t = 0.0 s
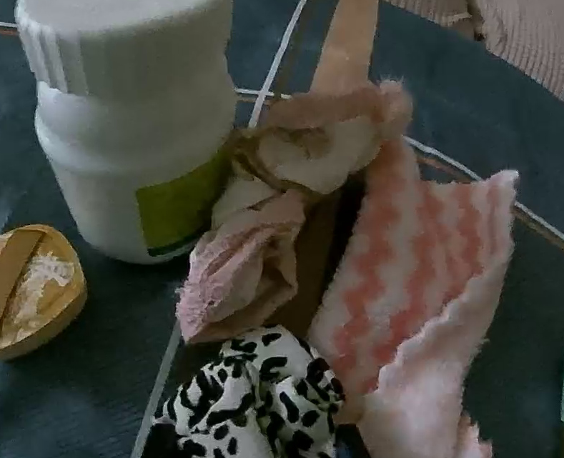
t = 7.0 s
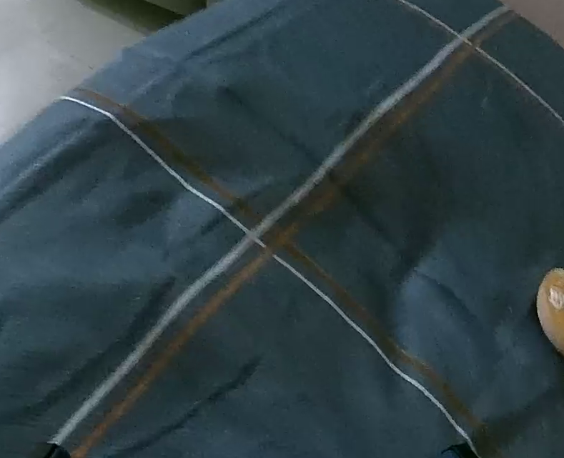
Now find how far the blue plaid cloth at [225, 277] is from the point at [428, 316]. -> ~8.8 cm
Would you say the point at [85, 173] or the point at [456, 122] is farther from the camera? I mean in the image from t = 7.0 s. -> The point at [456, 122], it's more distant.
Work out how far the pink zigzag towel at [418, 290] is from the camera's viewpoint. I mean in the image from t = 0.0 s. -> It's roughly 14.1 cm from the lens.
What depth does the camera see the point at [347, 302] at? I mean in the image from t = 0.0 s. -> It's about 13.7 cm away.
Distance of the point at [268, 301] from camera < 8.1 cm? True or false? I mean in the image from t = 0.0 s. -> false
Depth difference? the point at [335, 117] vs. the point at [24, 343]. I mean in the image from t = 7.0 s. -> Close to 6.6 cm.
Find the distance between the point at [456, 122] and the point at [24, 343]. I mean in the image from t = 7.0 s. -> Close to 23.6 cm.
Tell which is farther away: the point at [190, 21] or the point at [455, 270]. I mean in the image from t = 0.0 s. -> It's the point at [455, 270].
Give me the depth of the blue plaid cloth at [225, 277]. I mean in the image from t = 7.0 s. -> 17.2 cm, roughly.
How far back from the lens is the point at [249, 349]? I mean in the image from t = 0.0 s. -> 12.6 cm.
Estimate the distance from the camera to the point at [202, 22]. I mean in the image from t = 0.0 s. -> About 8.5 cm.
